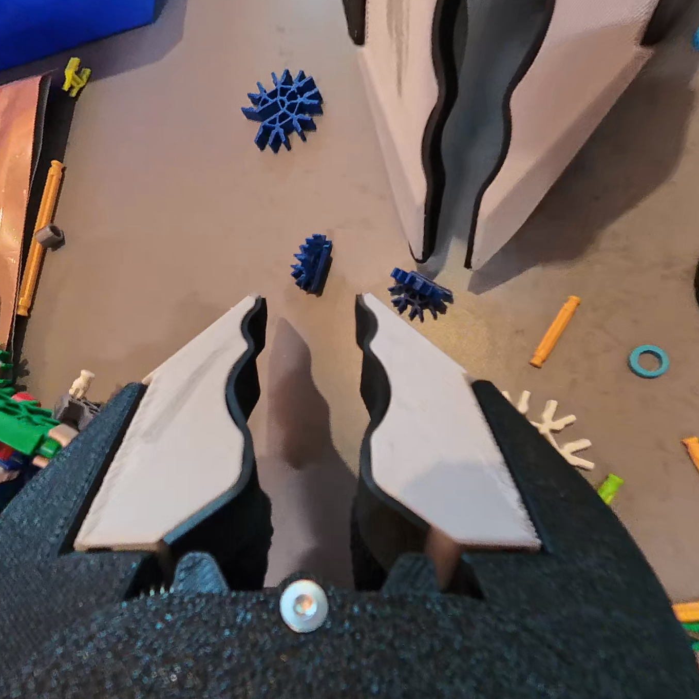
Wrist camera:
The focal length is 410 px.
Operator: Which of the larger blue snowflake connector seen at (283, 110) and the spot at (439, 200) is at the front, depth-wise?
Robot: The spot at (439, 200).
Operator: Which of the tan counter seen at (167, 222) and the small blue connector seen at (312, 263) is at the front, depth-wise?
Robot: The small blue connector.
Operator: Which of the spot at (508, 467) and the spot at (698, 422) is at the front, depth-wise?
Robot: The spot at (508, 467).
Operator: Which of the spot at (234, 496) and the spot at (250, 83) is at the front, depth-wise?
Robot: The spot at (234, 496).
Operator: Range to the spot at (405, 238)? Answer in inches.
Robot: 6.4 in.
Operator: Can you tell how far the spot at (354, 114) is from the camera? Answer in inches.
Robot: 7.0 in.
